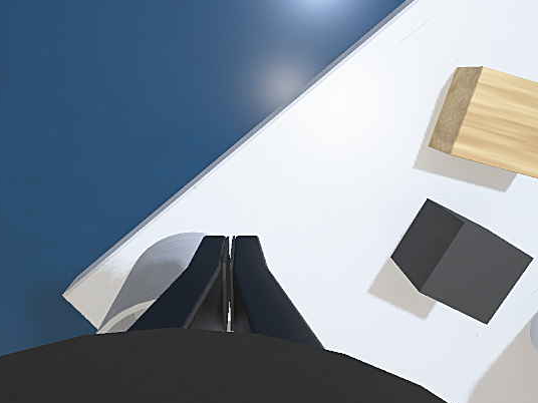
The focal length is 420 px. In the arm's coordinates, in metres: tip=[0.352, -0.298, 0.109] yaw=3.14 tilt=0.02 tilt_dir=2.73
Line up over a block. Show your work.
Block: at (504, 122)
Where the gripper would land: (235, 168)
Error right in the image ~ 0.148 m
Error up in the image ~ 0.029 m
Image right, in the arm's axes = (cos(yaw), sin(yaw)) = (cos(3.14), sin(3.14)) = (-1.000, 0.002)
Image up, in the arm's axes = (-sin(yaw), cos(yaw)) = (-0.002, -1.000)
Move = error right * image right + error up * image up = 0.148 * (-1.000, 0.002) + 0.029 * (-0.002, -1.000) = (-0.148, -0.029) m
New position = tip + move = (0.352, -0.298) + (-0.148, -0.029) = (0.204, -0.327) m
Length of the move = sqrt((-0.148)**2 + (-0.029)**2) = 0.151 m
Lined up before the move (within 0.02 m)? 0.151 >= 0.02, so no
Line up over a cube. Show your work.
Cube: at (459, 262)
Where the gripper would land: (235, 168)
Error right in the image ~ 0.121 m
Error up in the image ~ -0.044 m
Image right, in the arm's axes = (cos(yaw), sin(yaw)) = (cos(3.14), sin(3.14)) = (-1.000, 0.002)
Image up, in the arm's axes = (-sin(yaw), cos(yaw)) = (-0.002, -1.000)
Move = error right * image right + error up * image up = 0.121 * (-1.000, 0.002) + (-0.044) * (-0.002, -1.000) = (-0.121, 0.044) m
New position = tip + move = (0.352, -0.298) + (-0.121, 0.044) = (0.231, -0.254) m
Length of the move = sqrt((-0.121)**2 + 0.044**2) = 0.129 m
Lined up before the move (within 0.02 m)? 0.129 >= 0.02, so no
